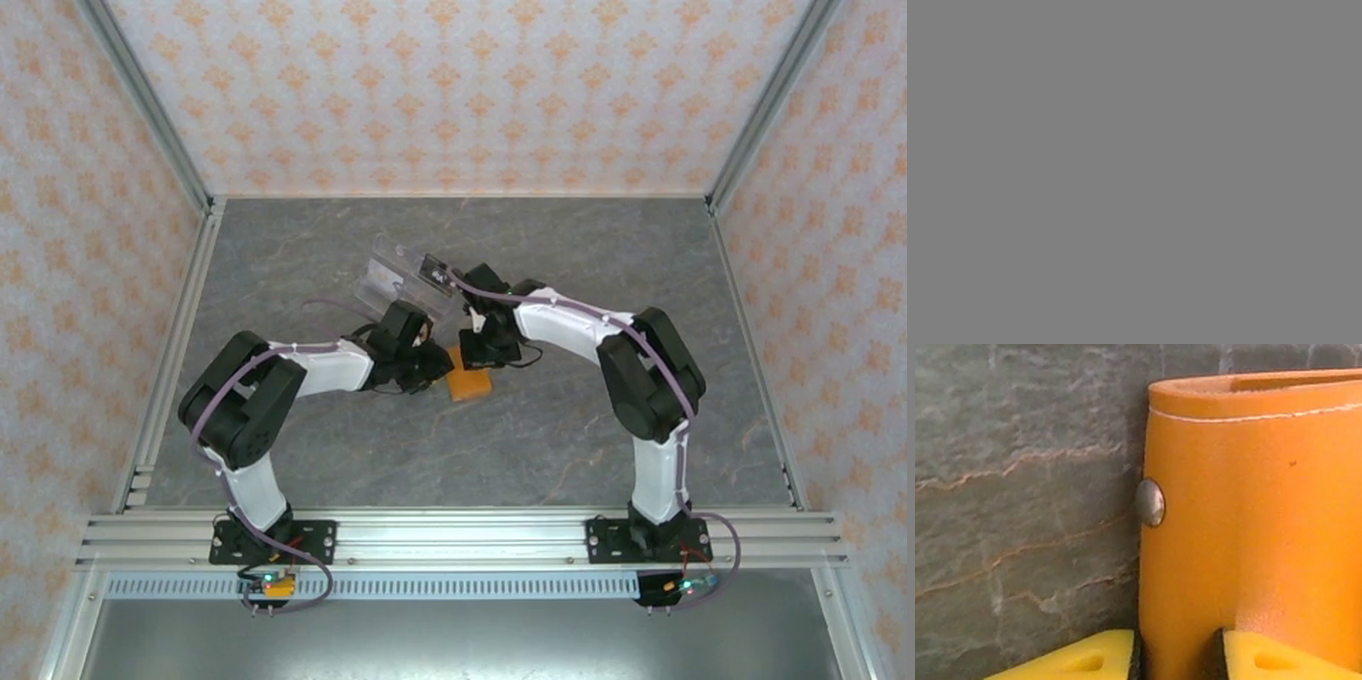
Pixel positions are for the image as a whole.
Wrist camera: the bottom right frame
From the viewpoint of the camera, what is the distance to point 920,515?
71 mm

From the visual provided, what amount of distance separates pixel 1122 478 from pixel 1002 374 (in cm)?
2.4

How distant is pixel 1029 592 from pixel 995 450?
0.022 m

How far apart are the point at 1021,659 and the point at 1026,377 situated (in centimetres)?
4.1

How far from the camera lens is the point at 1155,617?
0.087 metres

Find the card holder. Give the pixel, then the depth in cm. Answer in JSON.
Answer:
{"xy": [1311, 515], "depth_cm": 8.9}

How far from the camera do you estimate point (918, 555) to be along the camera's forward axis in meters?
0.073

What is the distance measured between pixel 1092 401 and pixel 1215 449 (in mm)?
18

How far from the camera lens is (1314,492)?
87mm

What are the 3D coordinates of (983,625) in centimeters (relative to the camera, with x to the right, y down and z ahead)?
(-2.1, 1.5, 8.2)

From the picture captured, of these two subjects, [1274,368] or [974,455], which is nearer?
[974,455]

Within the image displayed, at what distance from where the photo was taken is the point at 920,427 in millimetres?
67

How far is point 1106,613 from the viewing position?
0.095 m

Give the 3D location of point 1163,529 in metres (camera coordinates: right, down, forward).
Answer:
(0.003, 0.002, 0.081)

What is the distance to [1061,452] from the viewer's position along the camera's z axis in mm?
79

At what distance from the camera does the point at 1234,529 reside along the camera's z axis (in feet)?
0.269
